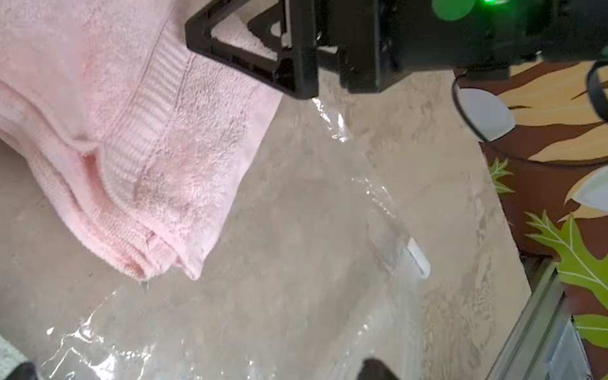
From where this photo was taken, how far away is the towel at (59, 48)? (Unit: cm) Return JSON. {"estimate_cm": 17.5}
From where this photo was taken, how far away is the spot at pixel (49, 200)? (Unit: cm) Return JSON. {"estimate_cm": 18.3}
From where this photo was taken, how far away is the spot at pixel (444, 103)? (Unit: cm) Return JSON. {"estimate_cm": 51.2}
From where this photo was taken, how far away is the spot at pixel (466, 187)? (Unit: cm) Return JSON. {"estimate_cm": 51.9}
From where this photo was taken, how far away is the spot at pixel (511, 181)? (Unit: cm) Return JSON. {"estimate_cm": 63.6}
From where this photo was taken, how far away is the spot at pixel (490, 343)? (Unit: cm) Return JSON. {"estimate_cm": 50.7}
